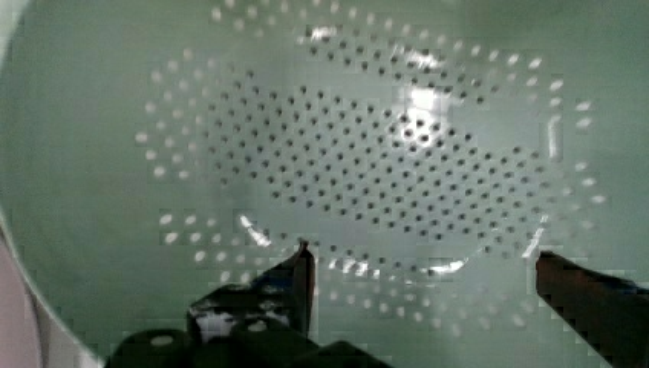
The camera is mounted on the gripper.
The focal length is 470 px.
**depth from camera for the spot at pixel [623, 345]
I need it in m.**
0.12 meters.

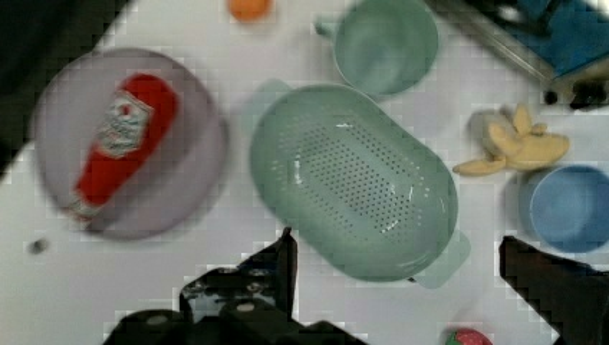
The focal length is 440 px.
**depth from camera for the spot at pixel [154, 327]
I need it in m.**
0.09 meters.

